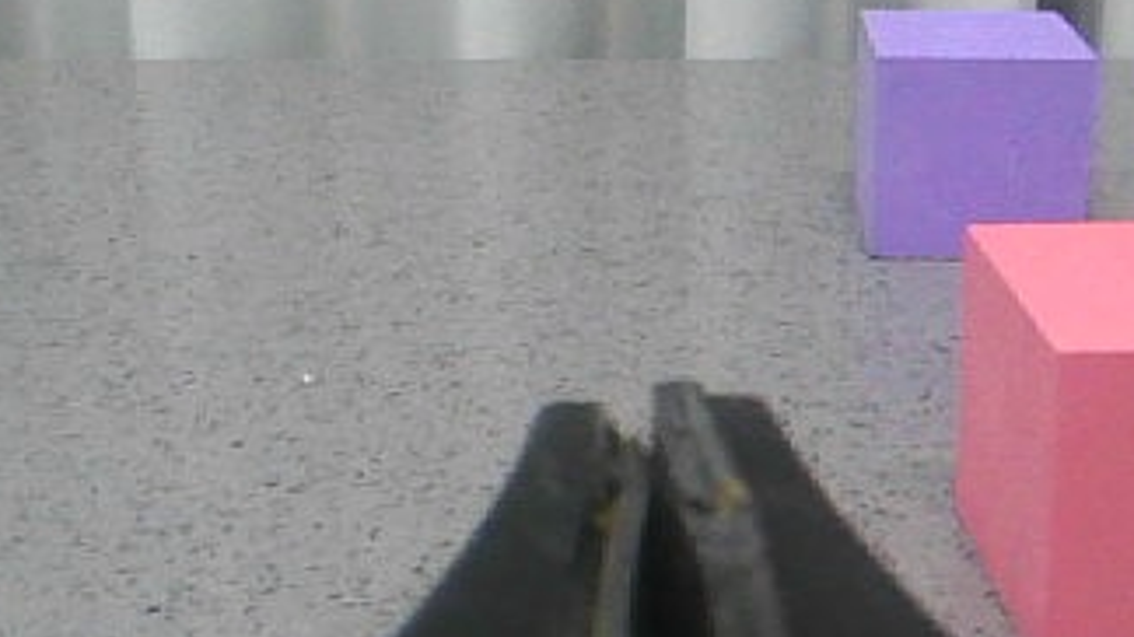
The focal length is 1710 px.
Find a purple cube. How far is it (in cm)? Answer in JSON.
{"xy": [978, 103], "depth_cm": 47.7}
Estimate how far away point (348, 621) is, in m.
0.315
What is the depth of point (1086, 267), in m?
0.318
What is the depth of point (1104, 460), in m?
0.288
